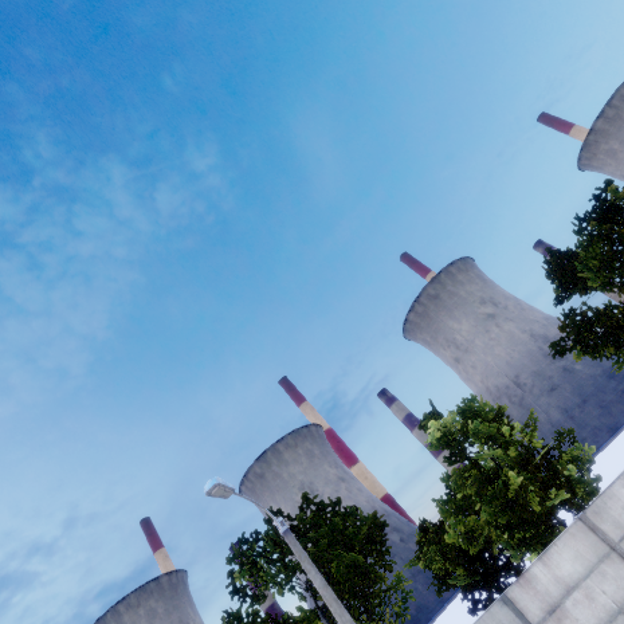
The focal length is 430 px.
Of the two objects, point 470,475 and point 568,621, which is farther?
point 470,475

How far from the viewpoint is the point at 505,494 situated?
12440 millimetres

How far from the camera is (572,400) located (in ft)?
238

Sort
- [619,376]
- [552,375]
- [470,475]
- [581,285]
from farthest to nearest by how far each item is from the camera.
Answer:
1. [552,375]
2. [619,376]
3. [581,285]
4. [470,475]

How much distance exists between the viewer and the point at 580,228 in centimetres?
1514

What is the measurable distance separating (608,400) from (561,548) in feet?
237

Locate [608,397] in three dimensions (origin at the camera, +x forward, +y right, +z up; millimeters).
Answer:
(68952, 48840, -14203)

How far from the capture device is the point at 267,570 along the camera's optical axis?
15609 mm

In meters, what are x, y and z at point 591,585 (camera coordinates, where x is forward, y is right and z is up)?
(10.29, 6.90, -6.76)

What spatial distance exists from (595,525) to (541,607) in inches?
96.7

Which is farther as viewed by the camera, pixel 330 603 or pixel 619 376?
pixel 619 376

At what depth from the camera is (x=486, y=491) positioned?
13.8 metres

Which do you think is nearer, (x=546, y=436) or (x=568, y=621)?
(x=568, y=621)

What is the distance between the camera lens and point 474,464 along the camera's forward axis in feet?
47.8

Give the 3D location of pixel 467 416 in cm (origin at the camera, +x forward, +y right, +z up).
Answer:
(1483, 549, -369)

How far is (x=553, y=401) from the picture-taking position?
74.6 metres

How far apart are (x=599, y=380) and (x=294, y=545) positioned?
7750 centimetres

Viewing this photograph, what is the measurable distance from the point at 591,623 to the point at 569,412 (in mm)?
73127

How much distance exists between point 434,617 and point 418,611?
2.81m

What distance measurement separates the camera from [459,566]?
50.3ft

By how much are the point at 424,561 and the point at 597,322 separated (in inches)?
431

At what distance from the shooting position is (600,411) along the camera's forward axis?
68708mm

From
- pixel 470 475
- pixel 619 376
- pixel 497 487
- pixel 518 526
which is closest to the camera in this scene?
pixel 518 526
